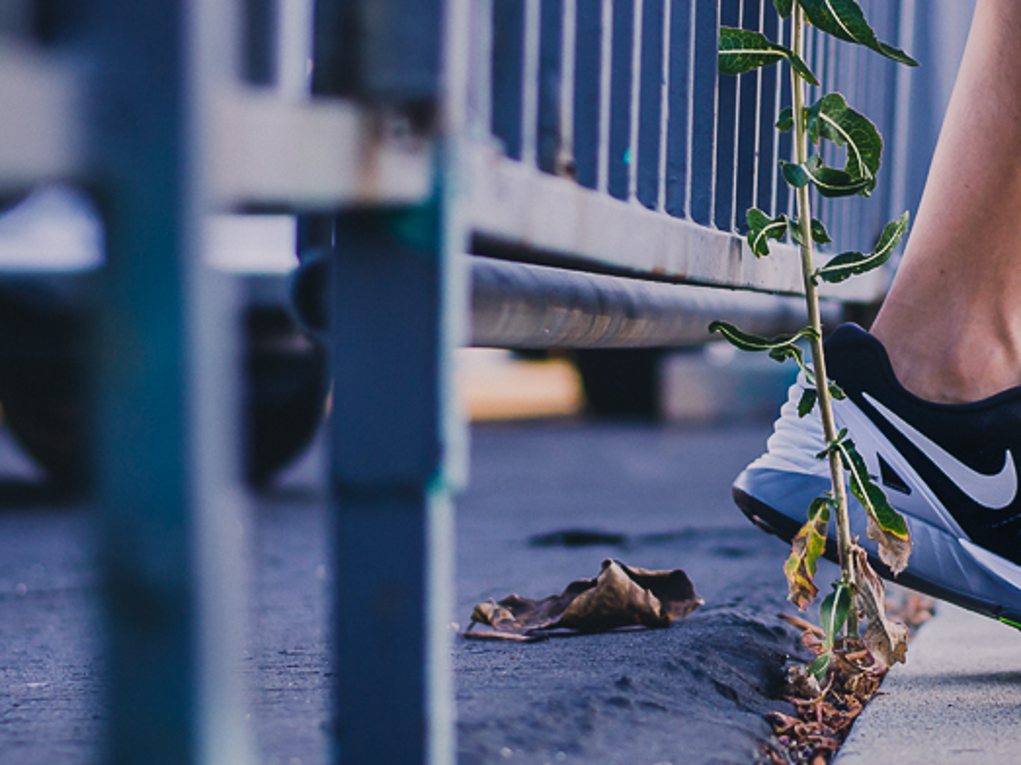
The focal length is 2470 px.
> In terms of distance from the camera, does the dried leaf on ground seen at (x=592, y=605) exceed point (x=145, y=86)? (Y/N)
Y
> I want to know how far point (x=159, y=625) is from the camera.
~27 inches
> What distance separates the dried leaf on ground seen at (x=592, y=605) from point (x=145, y=86)?
~24 inches
> If you stretched a string from point (x=172, y=281) straight to point (x=159, y=625), how long would it be?
~4 inches
> Could you estimate how far point (x=172, y=281) is from the camera?
~26 inches
> Tell me the distance from the camera to point (x=118, y=94).
~26 inches
